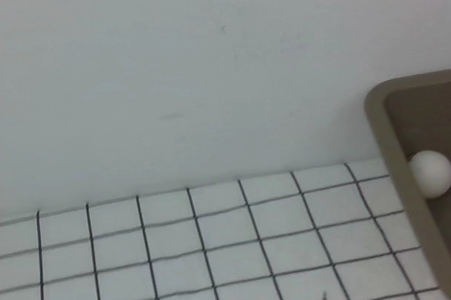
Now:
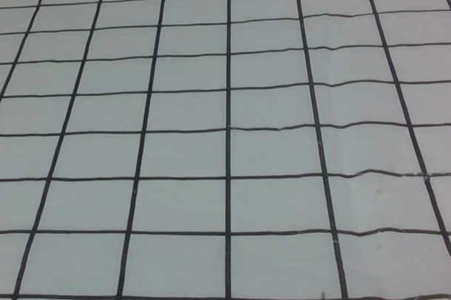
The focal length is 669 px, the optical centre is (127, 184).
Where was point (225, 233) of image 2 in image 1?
out of view
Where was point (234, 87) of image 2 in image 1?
out of view
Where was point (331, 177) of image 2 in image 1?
out of view
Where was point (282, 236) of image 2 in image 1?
out of view
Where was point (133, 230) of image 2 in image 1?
out of view
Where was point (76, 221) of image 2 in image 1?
out of view
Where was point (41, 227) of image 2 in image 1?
out of view
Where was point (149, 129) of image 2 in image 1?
out of view
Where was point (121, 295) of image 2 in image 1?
out of view
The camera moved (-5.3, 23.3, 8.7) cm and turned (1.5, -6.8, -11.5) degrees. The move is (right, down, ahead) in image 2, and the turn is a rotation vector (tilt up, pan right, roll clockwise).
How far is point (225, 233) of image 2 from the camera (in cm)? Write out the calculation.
Match in image 1: out of view, so can't triangulate
Depth by eye ≈ 32.6 cm
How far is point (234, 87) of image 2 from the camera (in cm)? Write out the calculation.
Match in image 1: out of view, so can't triangulate
Depth by eye ≈ 41.3 cm
